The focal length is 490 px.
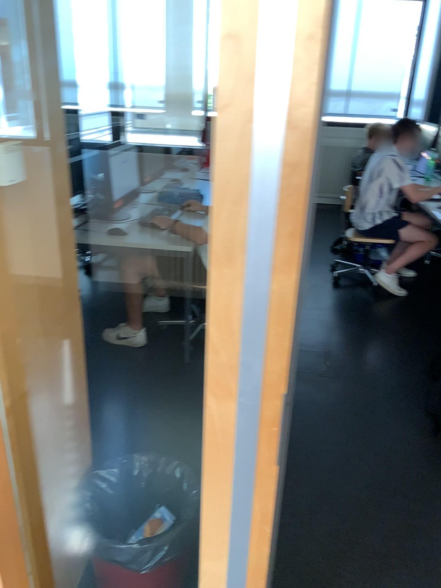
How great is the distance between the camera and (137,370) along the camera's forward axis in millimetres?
2812

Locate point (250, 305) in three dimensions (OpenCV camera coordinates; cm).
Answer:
(4, 3, 69)

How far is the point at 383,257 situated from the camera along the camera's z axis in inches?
163

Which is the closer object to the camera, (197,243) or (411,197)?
(197,243)

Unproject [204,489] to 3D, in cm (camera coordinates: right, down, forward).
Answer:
(-3, 36, 87)

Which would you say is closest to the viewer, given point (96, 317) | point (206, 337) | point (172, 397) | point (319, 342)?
point (206, 337)

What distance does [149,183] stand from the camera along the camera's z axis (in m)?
4.09

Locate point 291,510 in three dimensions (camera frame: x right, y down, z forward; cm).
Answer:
(28, 87, 190)

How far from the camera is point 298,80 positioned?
582mm

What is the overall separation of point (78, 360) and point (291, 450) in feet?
3.91

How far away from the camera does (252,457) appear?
804 millimetres

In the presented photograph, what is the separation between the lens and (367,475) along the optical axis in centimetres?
210

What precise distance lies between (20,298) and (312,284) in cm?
332

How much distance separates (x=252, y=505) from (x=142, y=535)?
2.94 feet

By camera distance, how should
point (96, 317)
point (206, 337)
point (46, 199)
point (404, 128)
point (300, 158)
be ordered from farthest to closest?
point (404, 128) > point (96, 317) > point (46, 199) > point (206, 337) > point (300, 158)

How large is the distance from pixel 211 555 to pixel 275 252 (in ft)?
1.99

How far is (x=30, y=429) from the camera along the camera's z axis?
1160 millimetres

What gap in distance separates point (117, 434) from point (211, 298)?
1.68m

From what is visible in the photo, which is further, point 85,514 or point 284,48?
point 85,514

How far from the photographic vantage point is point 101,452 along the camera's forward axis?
66.5 inches

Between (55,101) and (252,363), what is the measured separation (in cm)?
78

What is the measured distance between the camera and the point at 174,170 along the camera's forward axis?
4.37 meters
